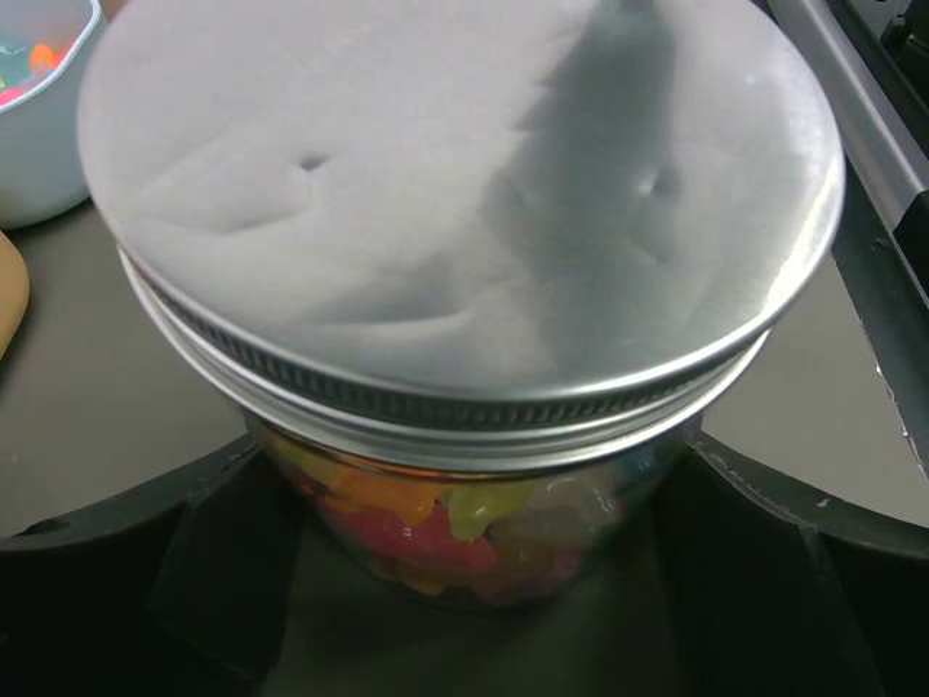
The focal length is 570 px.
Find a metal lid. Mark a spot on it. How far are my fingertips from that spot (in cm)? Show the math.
Where the fingertips would meet: pixel (475, 422), depth ≈ 14.9 cm
Metal lid: pixel (446, 217), depth ≈ 5.5 cm
Forward = object depth - fingertip depth = 5.5 - 14.9 = -9.4 cm
Right of the fingertips ≈ -0.3 cm
Down from the fingertips ≈ -3.2 cm
Total distance = √(forward² + right² + down²) = √((-9.4)² + (-0.3)² + (-3.2)²) = 9.9 cm
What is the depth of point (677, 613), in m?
0.118
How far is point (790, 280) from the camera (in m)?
0.054
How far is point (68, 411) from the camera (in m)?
0.158
